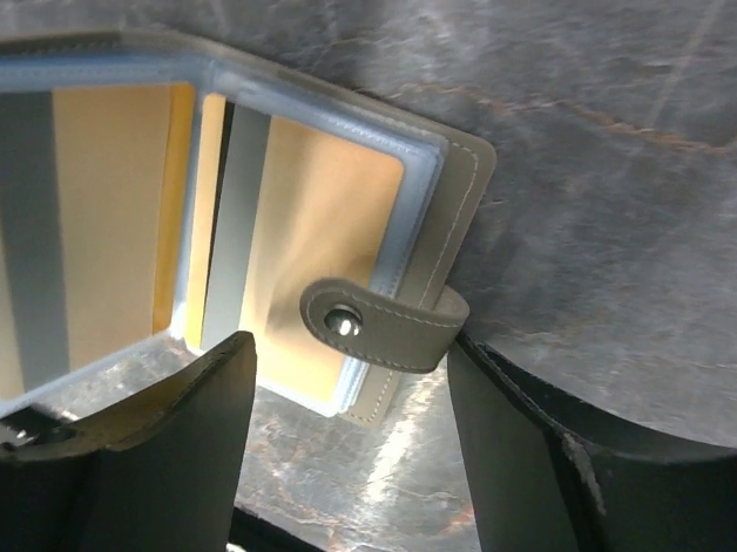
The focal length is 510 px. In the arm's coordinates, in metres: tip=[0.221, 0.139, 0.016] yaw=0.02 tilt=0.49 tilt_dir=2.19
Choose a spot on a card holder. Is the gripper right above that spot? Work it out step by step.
Card holder: at (140, 181)
Where the gripper would land: (363, 320)
Gap right in the picture ≈ -0.054 m
Gap up in the picture ≈ 0.047 m
Picture right, in the arm's axes = (cos(yaw), sin(yaw)) = (cos(0.02), sin(0.02)) = (1.000, 0.020)
Picture up, in the arm's axes = (-sin(yaw), cos(yaw)) = (-0.020, 1.000)
Move = gap right · picture right + gap up · picture up = -0.054 · (1.000, 0.020) + 0.047 · (-0.020, 1.000) = (-0.055, 0.046) m
New position = tip + move = (0.221, 0.139) + (-0.055, 0.046) = (0.166, 0.185) m
Length of the move = √((-0.055)² + 0.046²) = 0.072 m
Lined up (within 0.02 m)? 0.072 ≥ 0.02, so no
